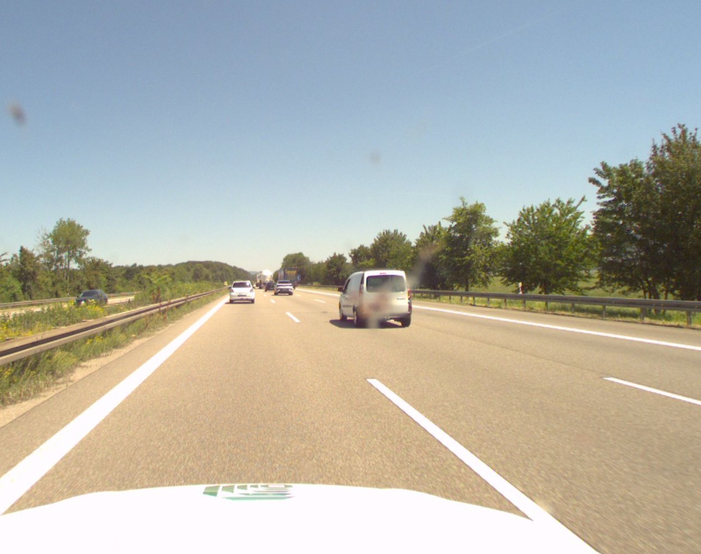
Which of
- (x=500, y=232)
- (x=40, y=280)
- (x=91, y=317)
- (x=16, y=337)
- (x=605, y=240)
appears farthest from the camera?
(x=40, y=280)

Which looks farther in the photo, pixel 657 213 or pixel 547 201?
pixel 547 201

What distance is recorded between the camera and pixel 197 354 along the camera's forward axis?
1112cm

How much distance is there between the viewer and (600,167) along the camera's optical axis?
2786 centimetres

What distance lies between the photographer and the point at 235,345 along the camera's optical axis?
12816 mm

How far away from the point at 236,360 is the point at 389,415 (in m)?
4.85

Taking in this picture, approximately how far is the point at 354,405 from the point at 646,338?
1083 cm

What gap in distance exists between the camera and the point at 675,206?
79.0ft

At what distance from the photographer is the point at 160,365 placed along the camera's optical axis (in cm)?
961

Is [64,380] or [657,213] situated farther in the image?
[657,213]

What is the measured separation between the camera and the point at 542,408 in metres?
6.92

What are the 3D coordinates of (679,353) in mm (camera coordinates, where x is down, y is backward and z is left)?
(1476, -12320, -6206)

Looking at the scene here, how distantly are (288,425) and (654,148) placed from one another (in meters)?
25.1

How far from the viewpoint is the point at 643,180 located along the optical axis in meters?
26.0

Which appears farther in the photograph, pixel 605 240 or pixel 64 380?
pixel 605 240

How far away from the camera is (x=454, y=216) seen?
47009 millimetres

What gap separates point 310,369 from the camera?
9.32 meters

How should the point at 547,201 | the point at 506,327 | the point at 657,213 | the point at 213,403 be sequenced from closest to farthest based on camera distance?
the point at 213,403, the point at 506,327, the point at 657,213, the point at 547,201

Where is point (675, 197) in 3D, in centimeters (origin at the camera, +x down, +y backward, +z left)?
(-298, -2394, -1194)

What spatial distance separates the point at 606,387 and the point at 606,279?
22141mm

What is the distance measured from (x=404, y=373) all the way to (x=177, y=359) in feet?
14.2

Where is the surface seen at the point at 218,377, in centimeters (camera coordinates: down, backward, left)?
(158, -852, 214)

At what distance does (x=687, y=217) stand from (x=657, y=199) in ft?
4.55
